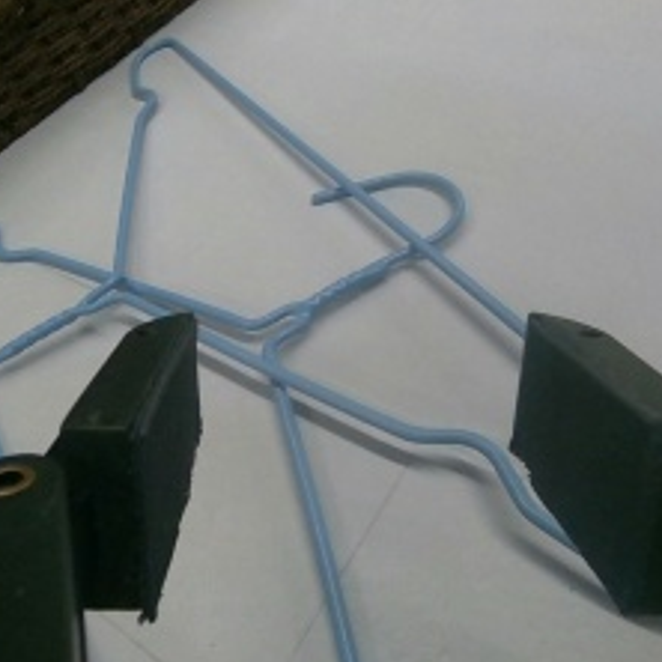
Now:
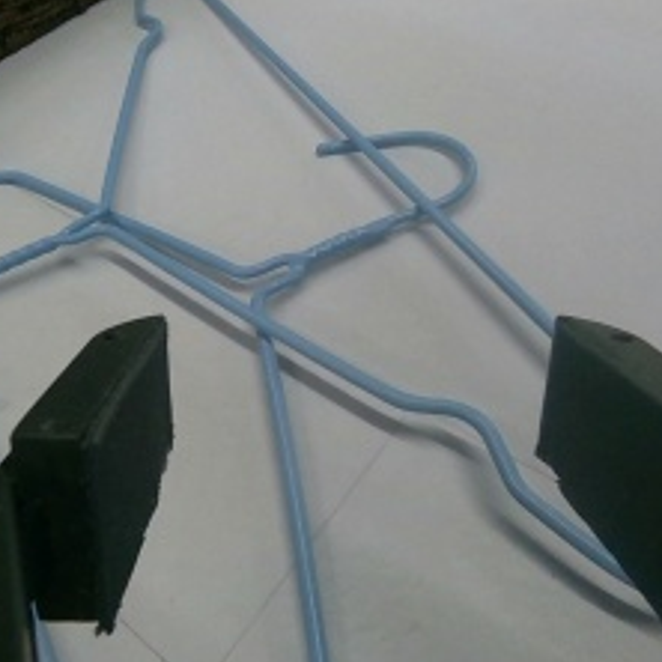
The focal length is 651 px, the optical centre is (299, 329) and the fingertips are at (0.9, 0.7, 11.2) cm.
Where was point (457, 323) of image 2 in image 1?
[458, 354]
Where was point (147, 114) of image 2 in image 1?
[150, 182]
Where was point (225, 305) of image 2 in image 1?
[238, 358]
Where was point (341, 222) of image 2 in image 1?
[340, 267]
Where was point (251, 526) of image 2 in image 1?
[281, 566]
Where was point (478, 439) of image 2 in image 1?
[487, 463]
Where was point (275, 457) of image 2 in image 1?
[298, 499]
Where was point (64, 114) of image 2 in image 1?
[73, 190]
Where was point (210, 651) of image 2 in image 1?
out of view
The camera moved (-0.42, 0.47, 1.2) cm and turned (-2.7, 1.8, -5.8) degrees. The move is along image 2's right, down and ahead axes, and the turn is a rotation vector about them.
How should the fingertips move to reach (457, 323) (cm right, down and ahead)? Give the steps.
Match in image 1: (458, 354)
Lens distortion: small
With the camera's turn undone = (458, 354) rotated by (2.7, -1.8, 5.8) degrees = (435, 338)
Disparity in x = 435 - 457 = -22 px
Pixels from centre = 435 - 299 = 136 px
Depth = (focal length · move right - pixels from centre · move ahead) / disparity = (651 · (-0.42) - 136 · 1.2) / (-22) = (-273.42 - 163.2) / (-22) = -436.62 / (-22) = 19.8 cm
Right of the camera = (x - centre x) · depth / focal length = (457 - 299) · 19.8 / 651 = 4.8 cm
Down from the camera = (y - centre y) · depth / focal length = (323 - 329) · 19.8 / 651 = -0.2 cm
Offset = (right, down, depth) - fingertips = (4.8, -0.2, 19.8) - (0.9, 0.7, 11.2) = (3.9, -0.9, 8.6) cm
Between the fingers? no
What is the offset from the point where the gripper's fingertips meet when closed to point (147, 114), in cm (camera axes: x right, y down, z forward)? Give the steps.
Match in image 1: (150, 182)
Lens distortion: small
With the camera's turn undone = (150, 182) rotated by (2.7, -1.8, 5.8) degrees = (144, 132)
Disparity in y = 132 - 114 = 18 px
Pixels from centre = 132 - 329 = -197 px
Depth = (focal length · move down - pixels from centre · move ahead) / disparity = (651 · 0.47 - (-197) · 1.2) / 18 = (305.97 - (-236.4)) / 18 = 542.37 / 18 = 30.1 cm
Right of the camera = (x - centre x) · depth / focal length = (147 - 299) · 30.1 / 651 = -7.0 cm
Down from the camera = (y - centre y) · depth / focal length = (114 - 329) · 30.1 / 651 = -9.9 cm
Offset = (right, down, depth) - fingertips = (-7.0, -9.9, 30.1) - (0.9, 0.7, 11.2) = (-7.9, -10.6, 18.9) cm
Between the fingers? no
